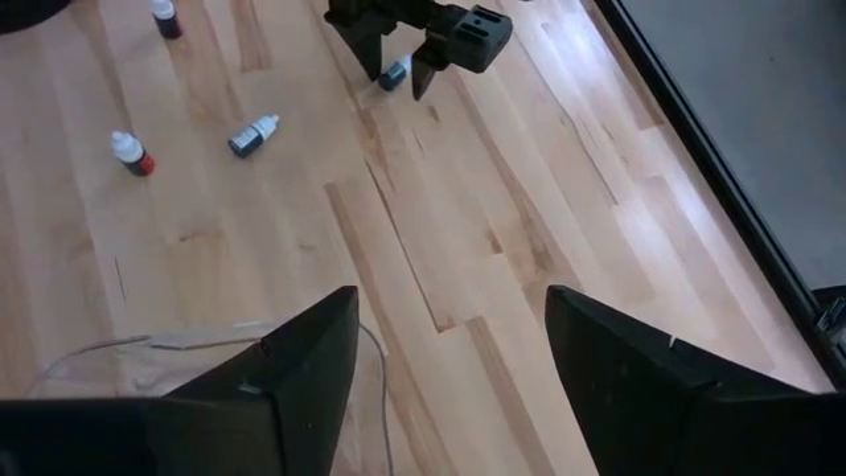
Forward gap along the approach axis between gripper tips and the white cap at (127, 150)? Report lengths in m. 0.220
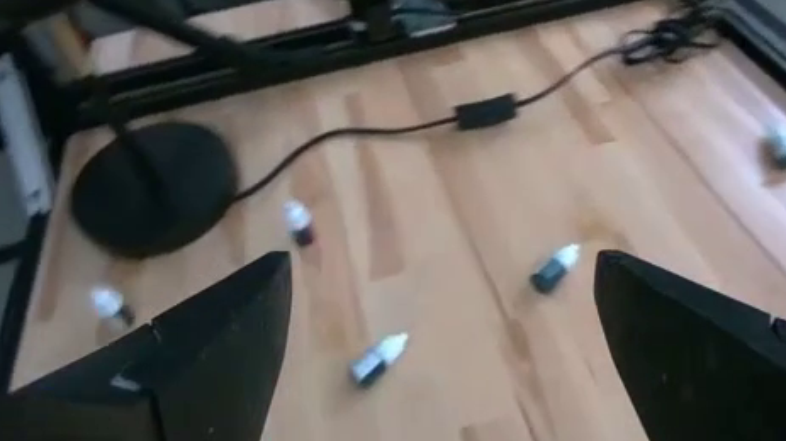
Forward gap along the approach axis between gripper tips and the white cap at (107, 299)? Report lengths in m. 0.260
